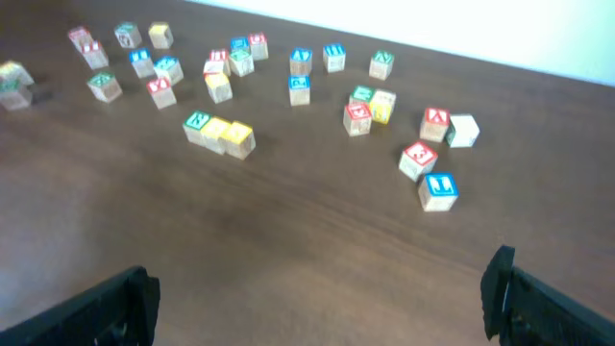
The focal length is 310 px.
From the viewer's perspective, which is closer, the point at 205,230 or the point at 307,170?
the point at 205,230

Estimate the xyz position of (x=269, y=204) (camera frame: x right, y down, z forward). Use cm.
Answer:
(-4.2, 3.8, 37.2)

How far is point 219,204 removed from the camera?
1.226ft

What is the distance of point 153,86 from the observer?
47.0cm

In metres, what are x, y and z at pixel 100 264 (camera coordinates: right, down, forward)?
(-0.217, 0.099, 0.329)

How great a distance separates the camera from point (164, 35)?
57.8 centimetres

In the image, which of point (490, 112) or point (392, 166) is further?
point (490, 112)

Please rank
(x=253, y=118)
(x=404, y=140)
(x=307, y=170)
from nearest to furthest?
(x=307, y=170) < (x=404, y=140) < (x=253, y=118)

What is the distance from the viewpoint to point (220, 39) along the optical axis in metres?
0.612

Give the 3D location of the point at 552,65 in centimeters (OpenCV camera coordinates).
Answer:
(41.6, -17.9, 51.9)

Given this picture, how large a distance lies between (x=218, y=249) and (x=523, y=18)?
567 millimetres

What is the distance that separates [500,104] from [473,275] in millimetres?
298

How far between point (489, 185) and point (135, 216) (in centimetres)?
43.0

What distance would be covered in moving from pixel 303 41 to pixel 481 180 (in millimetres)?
406

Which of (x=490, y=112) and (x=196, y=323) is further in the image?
(x=490, y=112)

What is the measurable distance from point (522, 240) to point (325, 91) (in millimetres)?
334

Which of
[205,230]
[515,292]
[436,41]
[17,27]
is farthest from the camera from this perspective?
[17,27]

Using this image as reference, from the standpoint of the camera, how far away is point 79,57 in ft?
1.911

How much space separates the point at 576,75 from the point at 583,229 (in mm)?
316

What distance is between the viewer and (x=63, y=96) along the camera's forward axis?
20.02 inches

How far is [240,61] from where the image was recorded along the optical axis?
517 millimetres

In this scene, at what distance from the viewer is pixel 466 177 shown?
39.2cm

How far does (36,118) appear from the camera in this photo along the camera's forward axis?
1.561 ft
